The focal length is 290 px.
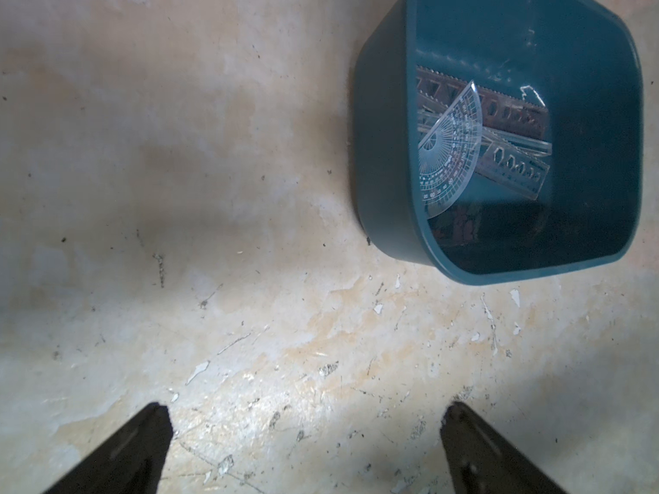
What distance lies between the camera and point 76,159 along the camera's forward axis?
126 mm

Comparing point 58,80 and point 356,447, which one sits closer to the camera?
point 58,80

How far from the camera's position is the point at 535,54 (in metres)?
0.24

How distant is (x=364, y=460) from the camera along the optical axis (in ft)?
0.67

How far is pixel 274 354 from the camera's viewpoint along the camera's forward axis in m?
0.17

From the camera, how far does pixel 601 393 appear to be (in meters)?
0.38

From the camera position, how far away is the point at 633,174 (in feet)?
0.81

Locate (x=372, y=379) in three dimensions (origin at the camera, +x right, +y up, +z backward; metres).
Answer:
(0.030, -0.089, -0.207)

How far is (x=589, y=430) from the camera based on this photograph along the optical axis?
0.36 meters

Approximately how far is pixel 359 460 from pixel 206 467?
0.10m

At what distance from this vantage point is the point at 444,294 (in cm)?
24.1

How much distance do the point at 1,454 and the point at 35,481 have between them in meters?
0.02

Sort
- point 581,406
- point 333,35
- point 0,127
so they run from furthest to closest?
point 581,406, point 333,35, point 0,127

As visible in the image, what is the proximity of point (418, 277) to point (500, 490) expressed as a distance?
0.527ft

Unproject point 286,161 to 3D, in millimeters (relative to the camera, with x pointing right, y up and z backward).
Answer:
(-27, 49, -174)

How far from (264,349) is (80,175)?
0.12 meters

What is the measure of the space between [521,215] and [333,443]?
0.25m

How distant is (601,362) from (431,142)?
368 mm

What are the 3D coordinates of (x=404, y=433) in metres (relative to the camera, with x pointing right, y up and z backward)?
(0.056, -0.133, -0.221)

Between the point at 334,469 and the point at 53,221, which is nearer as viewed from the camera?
the point at 53,221

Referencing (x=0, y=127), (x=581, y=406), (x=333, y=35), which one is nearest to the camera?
(x=0, y=127)

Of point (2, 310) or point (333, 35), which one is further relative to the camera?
point (333, 35)

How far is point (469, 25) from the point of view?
20.9 cm
